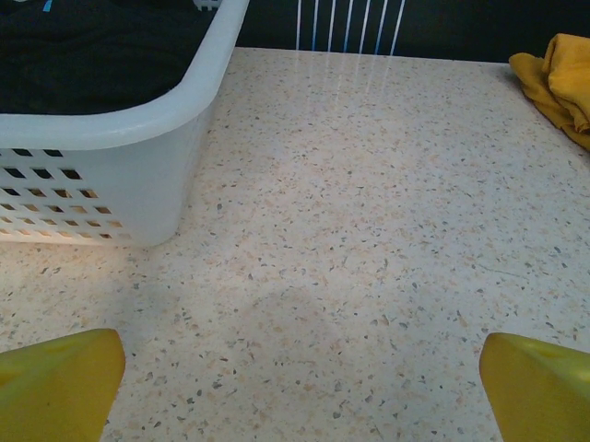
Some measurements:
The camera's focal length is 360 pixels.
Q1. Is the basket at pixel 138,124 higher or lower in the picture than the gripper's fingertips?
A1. higher

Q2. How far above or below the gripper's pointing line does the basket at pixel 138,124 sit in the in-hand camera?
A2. 50 mm up

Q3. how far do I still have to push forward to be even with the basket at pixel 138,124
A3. 39 mm

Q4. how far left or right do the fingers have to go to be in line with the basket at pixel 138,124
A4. 48 mm to the left

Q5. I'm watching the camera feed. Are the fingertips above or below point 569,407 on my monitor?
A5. above

